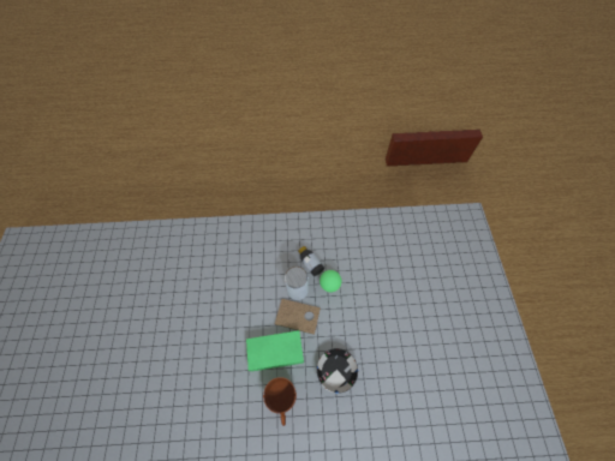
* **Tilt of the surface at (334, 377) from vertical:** 90°
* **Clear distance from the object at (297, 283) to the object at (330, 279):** 37 mm
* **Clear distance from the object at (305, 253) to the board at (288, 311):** 90 mm
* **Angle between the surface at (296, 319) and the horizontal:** 1°
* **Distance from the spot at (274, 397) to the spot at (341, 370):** 198 mm
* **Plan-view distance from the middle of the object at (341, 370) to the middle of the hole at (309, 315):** 171 mm
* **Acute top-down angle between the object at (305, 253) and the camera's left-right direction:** 55°
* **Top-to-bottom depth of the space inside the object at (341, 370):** 34 mm
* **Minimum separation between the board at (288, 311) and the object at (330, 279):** 53 mm
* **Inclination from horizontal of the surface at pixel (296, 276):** 0°
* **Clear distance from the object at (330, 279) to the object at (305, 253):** 14 mm
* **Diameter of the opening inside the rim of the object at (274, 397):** 79 mm
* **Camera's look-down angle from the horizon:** 62°
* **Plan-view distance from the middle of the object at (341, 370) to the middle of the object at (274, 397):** 163 mm
